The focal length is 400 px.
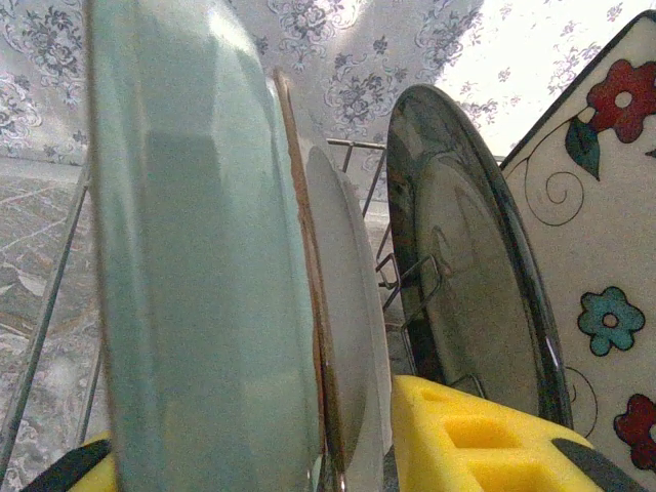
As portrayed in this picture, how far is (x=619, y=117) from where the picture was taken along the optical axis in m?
0.220

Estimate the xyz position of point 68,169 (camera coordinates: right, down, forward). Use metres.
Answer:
(-0.225, -0.066, 0.341)

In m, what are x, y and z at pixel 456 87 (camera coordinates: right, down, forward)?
(0.111, -0.139, 0.349)

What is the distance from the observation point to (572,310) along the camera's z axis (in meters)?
0.239

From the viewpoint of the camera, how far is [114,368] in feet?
0.152

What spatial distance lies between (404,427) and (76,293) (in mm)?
270

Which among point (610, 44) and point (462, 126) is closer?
point (462, 126)

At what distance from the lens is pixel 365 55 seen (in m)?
0.318

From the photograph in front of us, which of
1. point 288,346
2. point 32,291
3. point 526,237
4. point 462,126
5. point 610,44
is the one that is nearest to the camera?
point 288,346

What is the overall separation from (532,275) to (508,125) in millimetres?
333

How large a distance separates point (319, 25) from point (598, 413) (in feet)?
1.017

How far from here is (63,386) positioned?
0.771 feet

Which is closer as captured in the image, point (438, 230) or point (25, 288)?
point (438, 230)

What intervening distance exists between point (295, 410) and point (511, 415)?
0.039m

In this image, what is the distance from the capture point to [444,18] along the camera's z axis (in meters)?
0.302

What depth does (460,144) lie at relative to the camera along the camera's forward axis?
137 millimetres

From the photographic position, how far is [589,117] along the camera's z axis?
0.235 meters

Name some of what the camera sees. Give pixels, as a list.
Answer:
- racked plates (472, 257)
